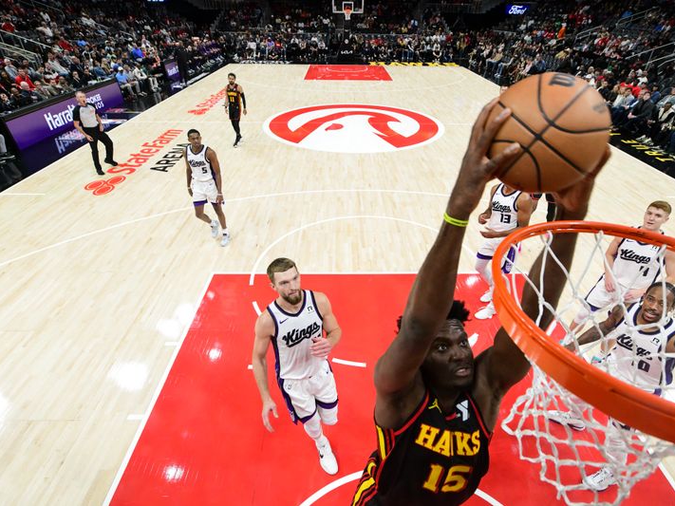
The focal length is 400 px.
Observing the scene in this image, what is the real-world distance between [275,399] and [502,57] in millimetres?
23826

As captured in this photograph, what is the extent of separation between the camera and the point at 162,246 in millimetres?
6462

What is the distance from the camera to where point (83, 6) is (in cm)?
2452

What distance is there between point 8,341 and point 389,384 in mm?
5302

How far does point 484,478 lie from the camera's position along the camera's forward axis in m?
3.18

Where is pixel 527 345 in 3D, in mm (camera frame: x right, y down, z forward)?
(645, 312, 1335)

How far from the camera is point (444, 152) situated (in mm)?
10204

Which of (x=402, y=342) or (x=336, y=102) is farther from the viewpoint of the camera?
(x=336, y=102)

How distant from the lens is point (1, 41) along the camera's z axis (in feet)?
51.3

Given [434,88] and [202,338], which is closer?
[202,338]

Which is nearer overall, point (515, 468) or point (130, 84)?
point (515, 468)

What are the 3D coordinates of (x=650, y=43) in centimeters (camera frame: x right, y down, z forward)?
(1324, -886, 1649)

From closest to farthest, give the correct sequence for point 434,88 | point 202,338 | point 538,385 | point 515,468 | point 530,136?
point 530,136, point 538,385, point 515,468, point 202,338, point 434,88

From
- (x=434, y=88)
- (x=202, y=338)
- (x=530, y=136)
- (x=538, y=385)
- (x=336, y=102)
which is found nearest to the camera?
(x=530, y=136)

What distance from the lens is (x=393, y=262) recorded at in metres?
5.95

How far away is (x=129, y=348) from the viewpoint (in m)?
4.59

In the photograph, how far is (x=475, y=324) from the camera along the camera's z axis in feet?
15.7

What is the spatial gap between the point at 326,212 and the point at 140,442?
480cm

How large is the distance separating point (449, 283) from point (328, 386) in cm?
226

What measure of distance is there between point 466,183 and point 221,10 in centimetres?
3909

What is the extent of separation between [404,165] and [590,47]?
55.3 feet

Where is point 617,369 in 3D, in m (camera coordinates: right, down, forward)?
(2.16, 0.90, 3.02)

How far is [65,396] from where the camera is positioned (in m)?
4.08
